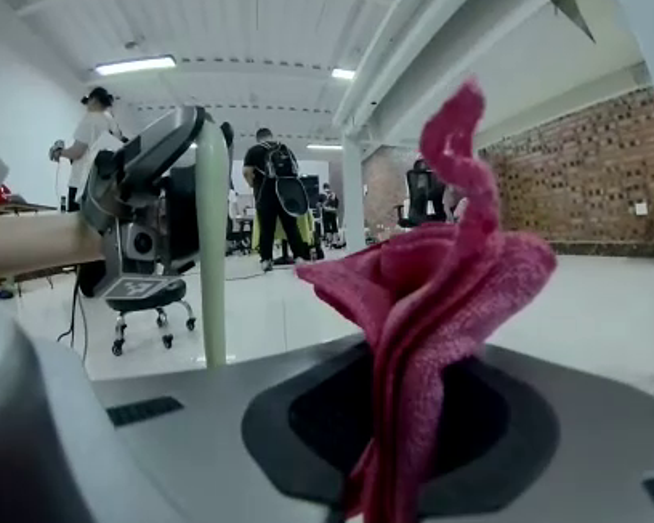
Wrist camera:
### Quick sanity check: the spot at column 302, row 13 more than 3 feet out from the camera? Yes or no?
yes

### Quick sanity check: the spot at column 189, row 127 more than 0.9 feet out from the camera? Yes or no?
no

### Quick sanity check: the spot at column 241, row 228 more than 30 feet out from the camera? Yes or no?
no

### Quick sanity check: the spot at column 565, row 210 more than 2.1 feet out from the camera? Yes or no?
yes

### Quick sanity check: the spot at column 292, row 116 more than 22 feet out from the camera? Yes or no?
no

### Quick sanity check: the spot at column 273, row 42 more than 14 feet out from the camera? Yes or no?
no

